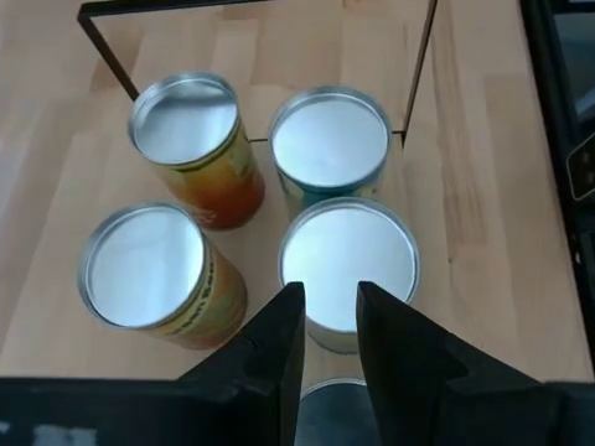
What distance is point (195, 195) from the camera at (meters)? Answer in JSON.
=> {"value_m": 0.257}
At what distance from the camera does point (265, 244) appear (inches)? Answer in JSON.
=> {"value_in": 12.1}
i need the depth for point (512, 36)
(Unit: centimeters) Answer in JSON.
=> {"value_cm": 41.8}
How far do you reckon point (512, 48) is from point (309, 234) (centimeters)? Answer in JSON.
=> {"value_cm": 35.0}
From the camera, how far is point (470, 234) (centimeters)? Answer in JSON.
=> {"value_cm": 33.8}
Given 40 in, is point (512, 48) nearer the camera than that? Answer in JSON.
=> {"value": true}
